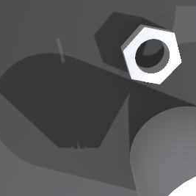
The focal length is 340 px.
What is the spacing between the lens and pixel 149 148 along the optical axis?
0.129m

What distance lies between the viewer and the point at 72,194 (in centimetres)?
15.8

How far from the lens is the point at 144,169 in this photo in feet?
0.405

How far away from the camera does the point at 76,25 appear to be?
0.446 ft

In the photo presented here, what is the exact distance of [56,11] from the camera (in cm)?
13.4

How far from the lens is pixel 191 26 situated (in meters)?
0.137

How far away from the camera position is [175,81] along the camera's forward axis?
14.4 centimetres

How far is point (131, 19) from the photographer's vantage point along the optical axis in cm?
13.6

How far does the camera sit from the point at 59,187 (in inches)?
6.17
